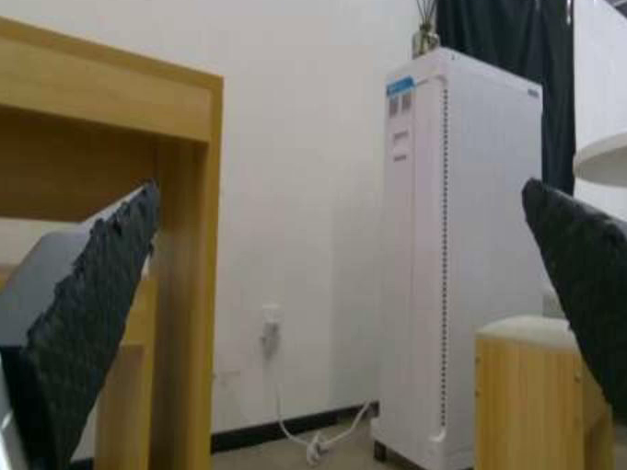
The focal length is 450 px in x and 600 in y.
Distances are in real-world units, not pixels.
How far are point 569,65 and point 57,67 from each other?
327.5cm

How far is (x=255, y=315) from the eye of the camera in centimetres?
168.1

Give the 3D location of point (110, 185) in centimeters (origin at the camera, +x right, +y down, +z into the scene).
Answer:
(-44.1, -8.2, 96.7)

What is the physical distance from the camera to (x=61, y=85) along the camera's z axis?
2.223ft

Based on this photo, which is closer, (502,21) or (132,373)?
(132,373)

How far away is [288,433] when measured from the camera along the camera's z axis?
1760mm

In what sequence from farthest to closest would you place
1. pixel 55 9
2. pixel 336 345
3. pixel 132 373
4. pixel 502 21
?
pixel 502 21 → pixel 336 345 → pixel 55 9 → pixel 132 373

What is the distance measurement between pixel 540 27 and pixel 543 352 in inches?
94.65

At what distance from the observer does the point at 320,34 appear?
1.86 metres

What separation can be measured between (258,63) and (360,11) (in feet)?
1.91

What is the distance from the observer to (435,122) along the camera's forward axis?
54.71 inches

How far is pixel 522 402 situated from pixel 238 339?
0.96 meters

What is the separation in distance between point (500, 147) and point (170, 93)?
1.14m

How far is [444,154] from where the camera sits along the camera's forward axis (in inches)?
53.55

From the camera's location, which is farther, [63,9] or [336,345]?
[336,345]

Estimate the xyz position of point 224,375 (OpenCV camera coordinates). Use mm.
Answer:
(-315, 373, 1611)

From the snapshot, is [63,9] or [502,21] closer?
[63,9]

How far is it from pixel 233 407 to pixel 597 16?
3.40 m

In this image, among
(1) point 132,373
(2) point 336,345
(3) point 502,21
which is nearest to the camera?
(1) point 132,373

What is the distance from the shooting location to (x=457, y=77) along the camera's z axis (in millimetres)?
1402

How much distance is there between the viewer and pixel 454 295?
1373mm

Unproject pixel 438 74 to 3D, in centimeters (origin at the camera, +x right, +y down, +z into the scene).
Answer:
(39.4, -38.0, 138.4)

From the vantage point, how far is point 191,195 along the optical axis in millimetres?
888
